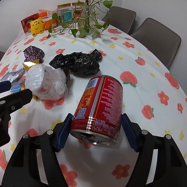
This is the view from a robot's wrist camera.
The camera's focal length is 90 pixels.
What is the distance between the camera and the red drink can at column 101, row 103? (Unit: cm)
Maybe 9.9 cm.
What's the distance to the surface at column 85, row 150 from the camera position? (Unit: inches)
The surface at column 85, row 150 sits about 5.3 in away.
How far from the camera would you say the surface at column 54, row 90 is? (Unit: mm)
Close to 149 mm.
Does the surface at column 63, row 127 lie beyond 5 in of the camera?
no
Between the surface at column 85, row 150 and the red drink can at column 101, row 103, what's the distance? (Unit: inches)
About 4.0 in, straight-line.
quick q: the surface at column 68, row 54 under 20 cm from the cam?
no
